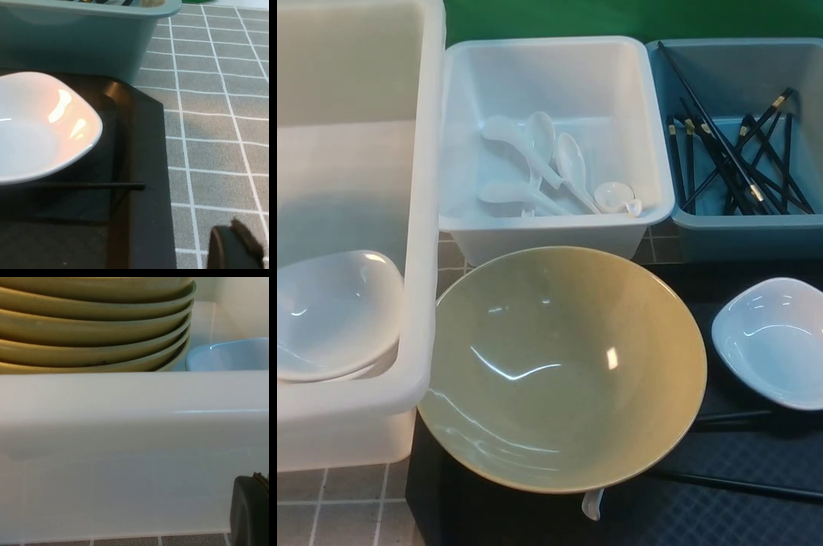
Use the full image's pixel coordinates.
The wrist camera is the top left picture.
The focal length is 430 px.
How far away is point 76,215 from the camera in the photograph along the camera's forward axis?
0.278 meters

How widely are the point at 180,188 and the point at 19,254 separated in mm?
127

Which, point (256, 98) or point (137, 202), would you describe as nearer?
point (137, 202)

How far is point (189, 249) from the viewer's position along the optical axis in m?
0.270

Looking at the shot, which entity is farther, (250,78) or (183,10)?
(183,10)

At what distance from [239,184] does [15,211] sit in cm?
16.6

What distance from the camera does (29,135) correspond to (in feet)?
1.103

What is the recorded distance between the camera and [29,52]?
40.0cm

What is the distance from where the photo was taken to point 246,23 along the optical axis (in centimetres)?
60.9

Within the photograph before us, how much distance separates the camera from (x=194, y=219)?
292 mm

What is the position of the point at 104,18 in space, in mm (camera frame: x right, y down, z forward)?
(-25, -98, 362)

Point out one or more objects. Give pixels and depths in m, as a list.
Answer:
- black tray [147,231]: 0.232 m

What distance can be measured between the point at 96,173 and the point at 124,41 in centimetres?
13.3

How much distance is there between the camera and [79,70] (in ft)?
1.368

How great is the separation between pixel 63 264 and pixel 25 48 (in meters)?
0.225

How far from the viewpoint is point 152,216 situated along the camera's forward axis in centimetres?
24.2

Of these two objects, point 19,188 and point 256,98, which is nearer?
point 19,188

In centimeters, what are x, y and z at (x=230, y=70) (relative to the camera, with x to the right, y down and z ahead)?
(10.7, -7.1, 48.4)
